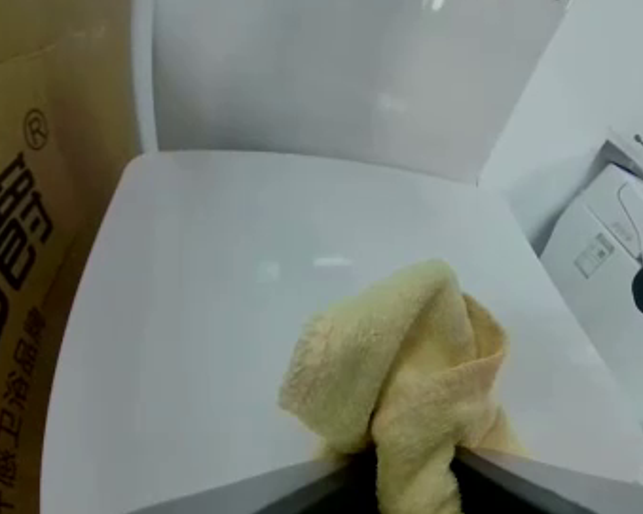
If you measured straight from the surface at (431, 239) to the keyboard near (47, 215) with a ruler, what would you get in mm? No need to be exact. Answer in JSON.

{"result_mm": null}

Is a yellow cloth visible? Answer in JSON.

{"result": true}

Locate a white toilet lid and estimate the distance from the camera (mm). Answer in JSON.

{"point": [194, 279], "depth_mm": 163}

